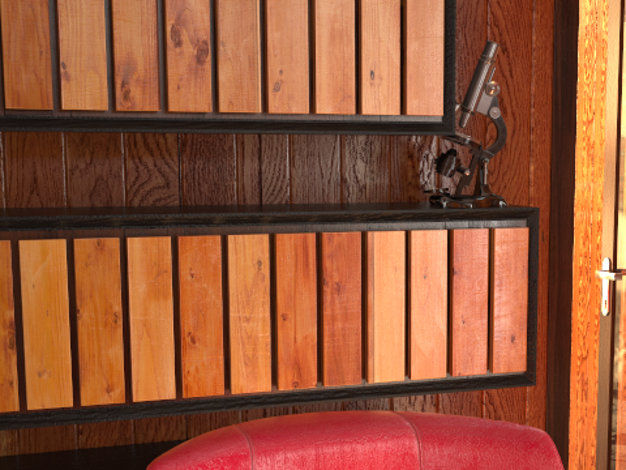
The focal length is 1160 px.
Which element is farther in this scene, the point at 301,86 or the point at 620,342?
the point at 620,342

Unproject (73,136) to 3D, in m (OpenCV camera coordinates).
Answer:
(-0.49, -0.20, 2.47)

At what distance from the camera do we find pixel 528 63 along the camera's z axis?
2749 mm

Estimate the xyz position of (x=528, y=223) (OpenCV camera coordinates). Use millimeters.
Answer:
(463, -25, 2461)

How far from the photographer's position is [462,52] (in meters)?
2.70

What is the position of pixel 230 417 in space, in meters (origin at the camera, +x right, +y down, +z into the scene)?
(-0.18, 0.41, 2.60)

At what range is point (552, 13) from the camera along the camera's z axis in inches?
109

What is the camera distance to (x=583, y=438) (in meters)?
4.12

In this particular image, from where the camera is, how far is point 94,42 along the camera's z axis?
84.7 inches

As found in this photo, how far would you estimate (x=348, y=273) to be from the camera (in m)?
2.32

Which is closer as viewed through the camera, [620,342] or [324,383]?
[324,383]

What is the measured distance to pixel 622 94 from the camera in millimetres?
3552

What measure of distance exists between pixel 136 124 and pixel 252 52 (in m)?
0.25

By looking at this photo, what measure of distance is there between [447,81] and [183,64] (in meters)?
0.54

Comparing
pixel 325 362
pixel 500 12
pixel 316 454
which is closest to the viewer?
pixel 316 454

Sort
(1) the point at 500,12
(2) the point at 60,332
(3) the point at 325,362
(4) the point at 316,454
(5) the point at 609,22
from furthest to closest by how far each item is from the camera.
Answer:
(5) the point at 609,22 → (1) the point at 500,12 → (3) the point at 325,362 → (2) the point at 60,332 → (4) the point at 316,454

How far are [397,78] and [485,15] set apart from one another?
1.63ft

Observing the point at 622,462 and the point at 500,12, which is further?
the point at 622,462

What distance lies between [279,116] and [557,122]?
82 centimetres

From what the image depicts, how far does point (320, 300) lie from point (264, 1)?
0.59 m

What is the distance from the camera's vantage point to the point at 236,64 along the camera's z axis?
2.23 metres

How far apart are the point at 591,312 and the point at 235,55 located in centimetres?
223

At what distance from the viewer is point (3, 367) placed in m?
2.15
